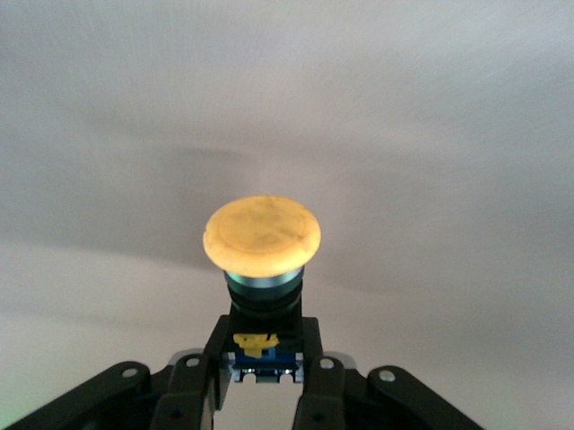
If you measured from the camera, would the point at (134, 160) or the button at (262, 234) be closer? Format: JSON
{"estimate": "button at (262, 234)"}
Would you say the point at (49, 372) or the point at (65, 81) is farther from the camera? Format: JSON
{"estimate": "point at (49, 372)"}
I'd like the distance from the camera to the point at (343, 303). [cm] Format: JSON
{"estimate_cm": 24.2}
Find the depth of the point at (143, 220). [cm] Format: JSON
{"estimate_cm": 21.5}
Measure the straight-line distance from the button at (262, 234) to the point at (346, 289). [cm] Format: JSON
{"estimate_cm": 13.4}
